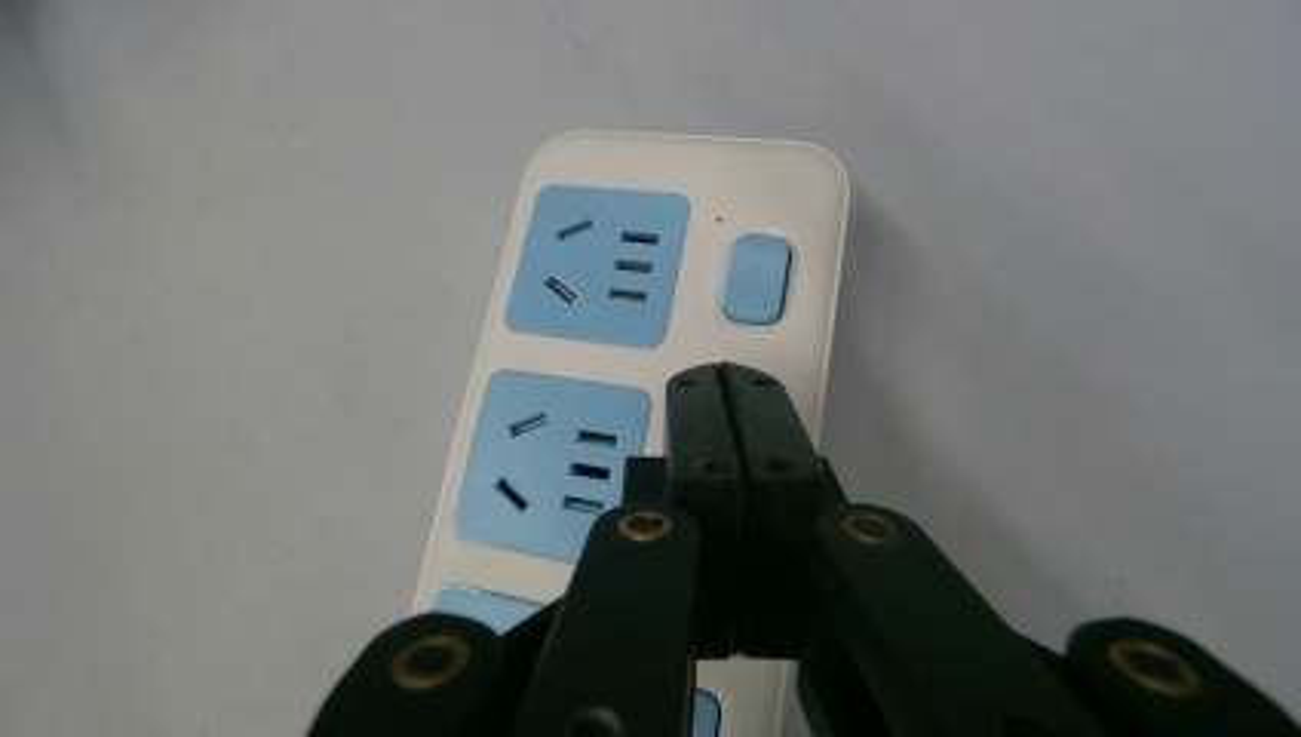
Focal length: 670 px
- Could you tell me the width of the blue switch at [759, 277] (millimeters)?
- Somewhere near 12 mm.
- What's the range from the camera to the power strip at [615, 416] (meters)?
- 0.127 m from the camera.
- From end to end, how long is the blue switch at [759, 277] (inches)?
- I make the blue switch at [759, 277] about 0.7 in.
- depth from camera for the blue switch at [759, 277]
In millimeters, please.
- Approximately 128 mm.
